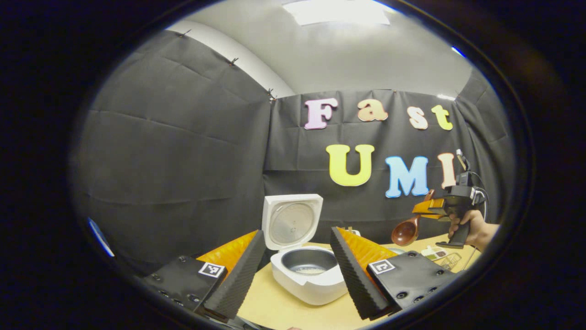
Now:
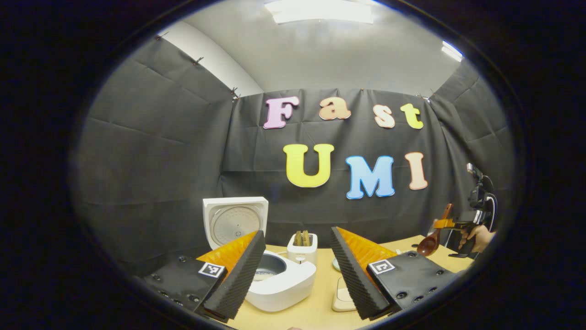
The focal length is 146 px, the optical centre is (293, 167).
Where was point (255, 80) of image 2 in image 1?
[287, 84]
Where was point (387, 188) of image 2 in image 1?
[422, 187]
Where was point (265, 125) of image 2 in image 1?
[306, 126]
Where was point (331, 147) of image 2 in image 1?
[372, 148]
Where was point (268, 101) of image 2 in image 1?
[307, 103]
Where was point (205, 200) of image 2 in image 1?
[267, 198]
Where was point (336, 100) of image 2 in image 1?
[373, 102]
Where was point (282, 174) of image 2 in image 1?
[325, 173]
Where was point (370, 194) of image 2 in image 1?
[406, 193]
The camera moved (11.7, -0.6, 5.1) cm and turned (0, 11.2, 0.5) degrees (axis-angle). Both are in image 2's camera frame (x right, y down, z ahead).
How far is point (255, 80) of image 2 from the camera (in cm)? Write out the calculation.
In image 1: (287, 84)
Lens distortion: too large to triangulate
Depth by eye ~ 283.4 cm
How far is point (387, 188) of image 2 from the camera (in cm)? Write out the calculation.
In image 1: (422, 187)
Lens distortion: too large to triangulate
Depth by eye ~ 90.4 cm
